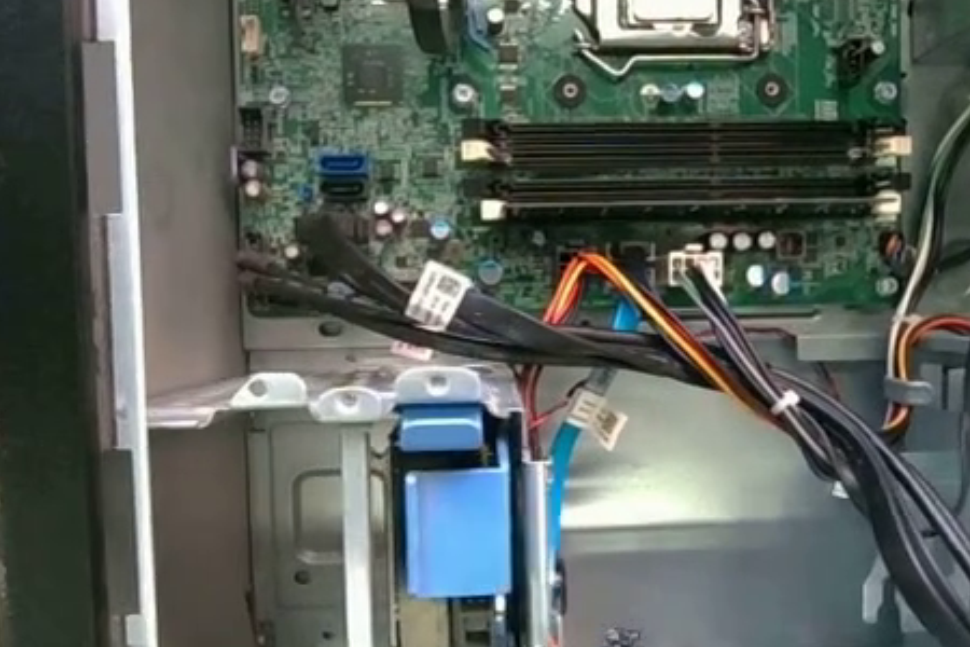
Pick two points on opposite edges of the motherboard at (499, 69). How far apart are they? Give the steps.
Physical size ≈ 24.5 cm
Edge pixels: (238, 69), (899, 69)
Size in the image = 899 - 238 = 661 px
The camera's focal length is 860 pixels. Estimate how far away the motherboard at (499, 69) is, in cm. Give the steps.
Depth = focal length · physical size / size in the image = 860 · 24.5 / 661 = 31.9 cm
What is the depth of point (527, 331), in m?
0.249
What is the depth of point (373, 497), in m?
0.181
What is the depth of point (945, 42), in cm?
30.7
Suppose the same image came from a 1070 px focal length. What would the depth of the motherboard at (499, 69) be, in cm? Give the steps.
Depth = focal length · physical size / size in the image = 1070 · 24.5 / 661 = 39.7 cm
